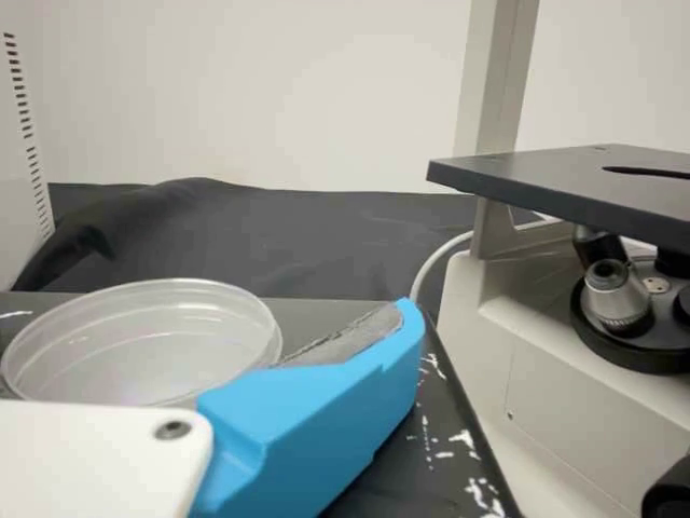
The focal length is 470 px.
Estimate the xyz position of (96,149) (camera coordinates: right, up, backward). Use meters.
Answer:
(-0.562, 0.244, -1.070)

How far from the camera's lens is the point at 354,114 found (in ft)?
3.248

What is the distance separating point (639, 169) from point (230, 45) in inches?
34.67

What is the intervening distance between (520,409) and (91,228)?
57.2 cm

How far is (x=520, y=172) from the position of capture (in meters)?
0.242

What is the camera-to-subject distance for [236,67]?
973 mm

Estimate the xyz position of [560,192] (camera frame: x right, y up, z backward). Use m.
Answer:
(0.093, 0.028, -0.205)

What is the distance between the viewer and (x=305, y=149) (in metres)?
1.027

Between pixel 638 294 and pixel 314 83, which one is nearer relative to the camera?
pixel 638 294

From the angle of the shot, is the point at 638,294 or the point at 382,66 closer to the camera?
the point at 638,294

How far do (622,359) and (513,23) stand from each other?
22.1 cm

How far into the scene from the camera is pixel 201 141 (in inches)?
41.03

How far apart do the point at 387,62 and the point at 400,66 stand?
1.08 inches

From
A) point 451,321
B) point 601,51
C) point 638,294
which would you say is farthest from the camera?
point 601,51

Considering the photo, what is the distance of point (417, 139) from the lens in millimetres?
1000

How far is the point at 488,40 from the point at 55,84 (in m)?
1.031

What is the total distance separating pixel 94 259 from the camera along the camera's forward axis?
0.592 meters

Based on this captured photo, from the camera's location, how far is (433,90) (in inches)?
37.75

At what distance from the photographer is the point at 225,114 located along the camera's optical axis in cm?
101.4

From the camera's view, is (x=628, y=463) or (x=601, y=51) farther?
(x=601, y=51)

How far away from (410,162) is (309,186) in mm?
229

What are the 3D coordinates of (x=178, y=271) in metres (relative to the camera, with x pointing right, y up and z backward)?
(-0.209, -0.017, -0.589)

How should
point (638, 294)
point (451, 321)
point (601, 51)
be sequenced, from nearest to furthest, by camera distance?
1. point (638, 294)
2. point (451, 321)
3. point (601, 51)
